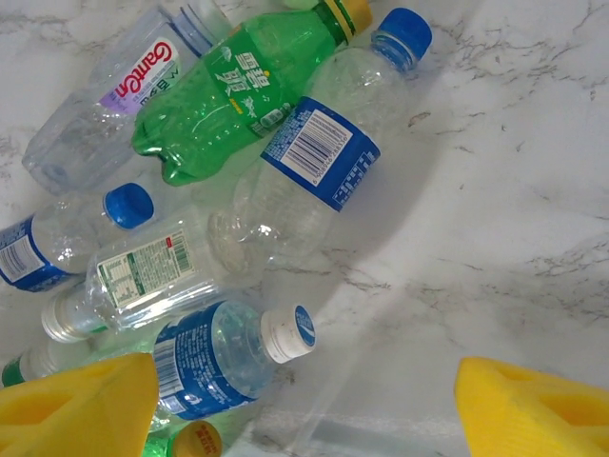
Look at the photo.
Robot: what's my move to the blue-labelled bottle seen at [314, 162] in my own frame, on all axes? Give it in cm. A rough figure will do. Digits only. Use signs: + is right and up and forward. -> (+0, +2, +12)
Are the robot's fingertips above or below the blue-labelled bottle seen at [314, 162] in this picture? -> below
